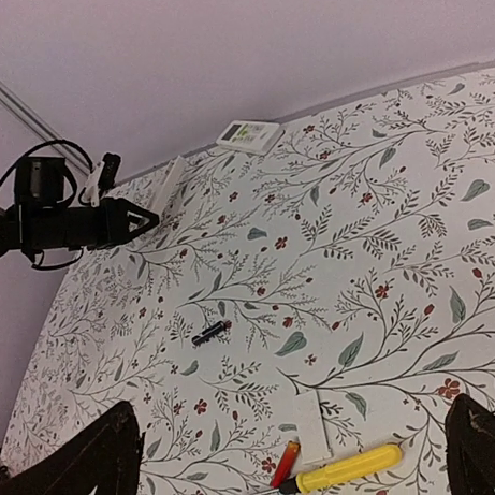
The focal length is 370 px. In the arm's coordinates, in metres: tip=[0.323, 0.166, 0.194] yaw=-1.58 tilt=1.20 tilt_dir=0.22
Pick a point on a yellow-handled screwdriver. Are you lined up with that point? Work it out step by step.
Yellow-handled screwdriver: at (382, 457)
Spot straight below the gripper: (427, 452)
Error right in the image ≈ -0.029 m
Error up in the image ≈ 0.001 m
Image right, in the arm's axes = (cos(yaw), sin(yaw)) = (cos(-1.58), sin(-1.58)) = (-0.009, -1.000)
Image up, in the arm's axes = (-sin(yaw), cos(yaw)) = (1.000, -0.009)
Move = error right · image right + error up · image up = -0.029 · (-0.009, -1.000) + 0.001 · (1.000, -0.009) = (0.001, 0.029) m
Target = tip + move = (0.323, 0.166) + (0.001, 0.029) = (0.324, 0.195) m
Length of the move = √(0.001² + 0.029²) = 0.029 m
Lined up (within 0.02 m)? 0.029 ≥ 0.02, so no
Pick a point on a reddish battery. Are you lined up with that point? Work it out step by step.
Reddish battery: at (289, 456)
Spot straight below the gripper: (427, 452)
Error right in the image ≈ -0.109 m
Error up in the image ≈ 0.011 m
Image right, in the arm's axes = (cos(yaw), sin(yaw)) = (cos(-1.58), sin(-1.58)) = (-0.009, -1.000)
Image up, in the arm's axes = (-sin(yaw), cos(yaw)) = (1.000, -0.009)
Move = error right · image right + error up · image up = -0.109 · (-0.009, -1.000) + 0.011 · (1.000, -0.009) = (0.012, 0.109) m
Target = tip + move = (0.323, 0.166) + (0.012, 0.109) = (0.335, 0.275) m
Length of the move = √(0.012² + 0.109²) = 0.110 m
Lined up (within 0.02 m)? 0.110 ≥ 0.02, so no
